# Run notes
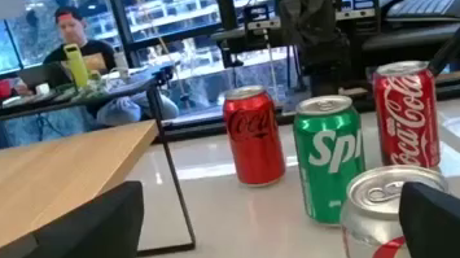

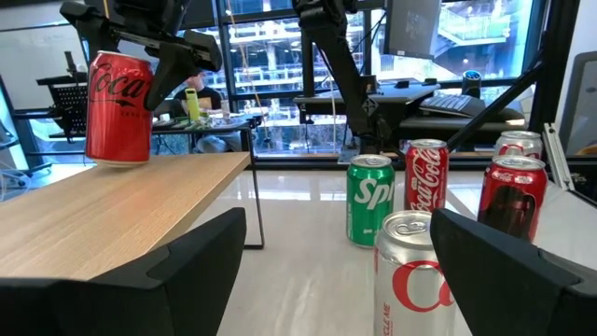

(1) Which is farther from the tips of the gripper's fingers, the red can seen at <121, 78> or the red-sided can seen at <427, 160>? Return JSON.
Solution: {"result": "red-sided can"}
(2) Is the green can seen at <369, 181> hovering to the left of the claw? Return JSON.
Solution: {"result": false}
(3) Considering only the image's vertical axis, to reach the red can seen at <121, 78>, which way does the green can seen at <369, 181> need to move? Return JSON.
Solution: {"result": "up"}
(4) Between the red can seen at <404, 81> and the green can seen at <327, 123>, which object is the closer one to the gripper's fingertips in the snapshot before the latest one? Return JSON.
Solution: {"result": "green can"}
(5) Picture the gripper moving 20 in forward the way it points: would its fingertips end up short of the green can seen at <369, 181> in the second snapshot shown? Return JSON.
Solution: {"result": false}
